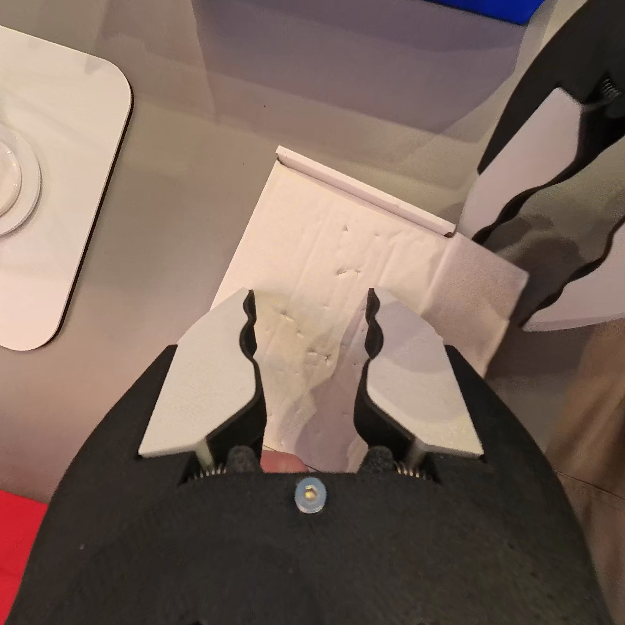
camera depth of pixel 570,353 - 18.6 centimeters
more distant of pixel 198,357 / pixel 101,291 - pixel 101,291
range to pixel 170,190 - 19.8 centimeters
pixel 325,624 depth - 3.6 centimeters
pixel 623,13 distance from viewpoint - 8.1 centimeters
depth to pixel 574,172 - 11.1 centimeters
